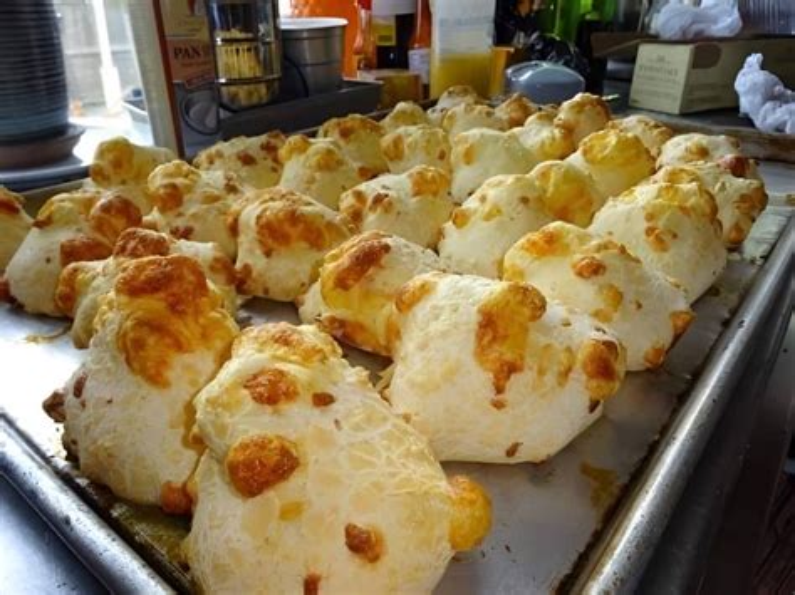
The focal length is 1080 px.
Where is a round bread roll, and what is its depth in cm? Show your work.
Position in the image: (148, 379)
Opposite edges: (121, 496), (175, 255)
Size in pixels = √((175 − 121)² + (496 − 255)²) = 247 px
Physical size ≈ 6.3 cm
Depth = focal length × physical size ÷ size in pixels = 1080 × 6.3 ÷ 247 = 27.5 cm
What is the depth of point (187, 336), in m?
0.28
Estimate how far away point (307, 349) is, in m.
0.25
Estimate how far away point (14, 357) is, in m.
0.34
